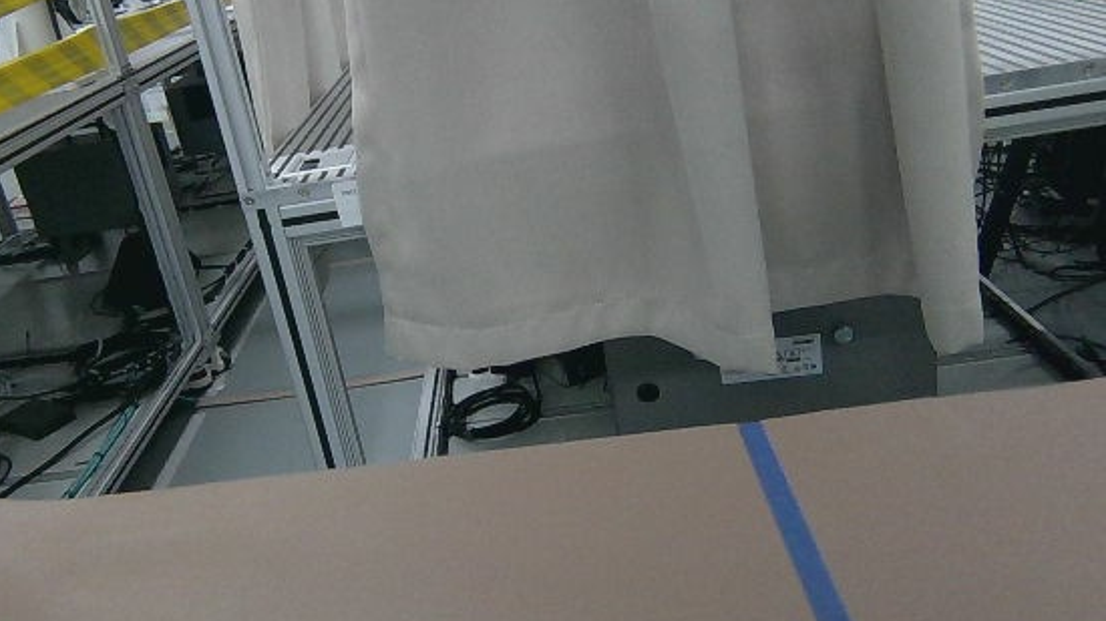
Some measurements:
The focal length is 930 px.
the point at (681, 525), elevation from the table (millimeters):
0
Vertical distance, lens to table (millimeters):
228
